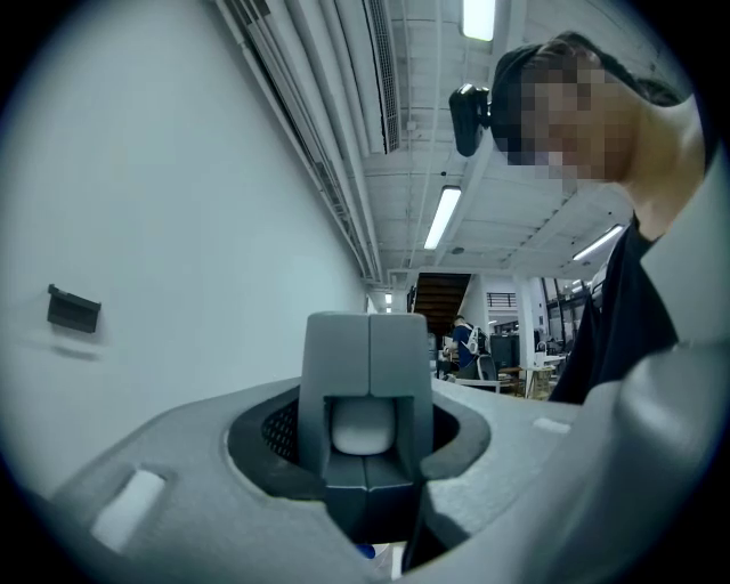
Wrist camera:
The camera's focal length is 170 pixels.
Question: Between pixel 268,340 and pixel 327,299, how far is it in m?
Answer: 1.1 meters

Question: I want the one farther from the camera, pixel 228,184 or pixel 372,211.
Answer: pixel 372,211

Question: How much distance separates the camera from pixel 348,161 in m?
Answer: 1.5 meters

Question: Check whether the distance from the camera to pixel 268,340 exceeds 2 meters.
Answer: nope

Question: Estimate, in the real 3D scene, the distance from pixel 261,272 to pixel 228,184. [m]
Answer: 0.6 meters

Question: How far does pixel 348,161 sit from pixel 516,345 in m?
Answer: 4.7 meters

